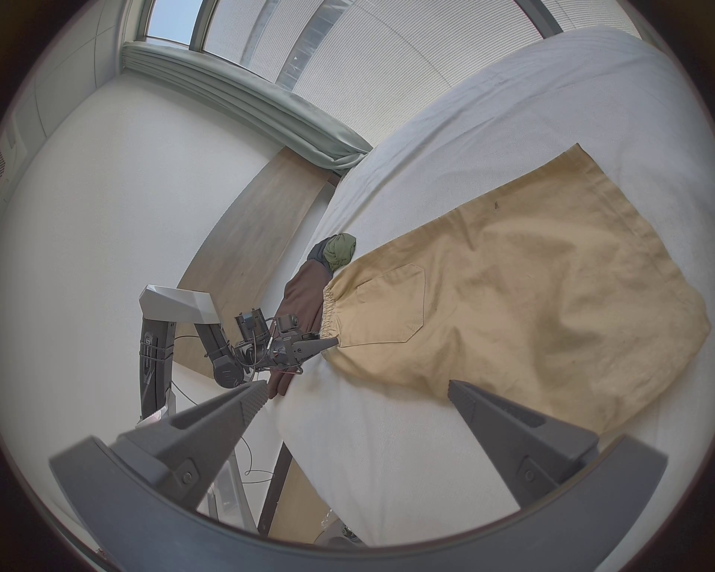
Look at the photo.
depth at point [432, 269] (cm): 25.4
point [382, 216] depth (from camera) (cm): 48.0
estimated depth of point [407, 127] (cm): 75.3
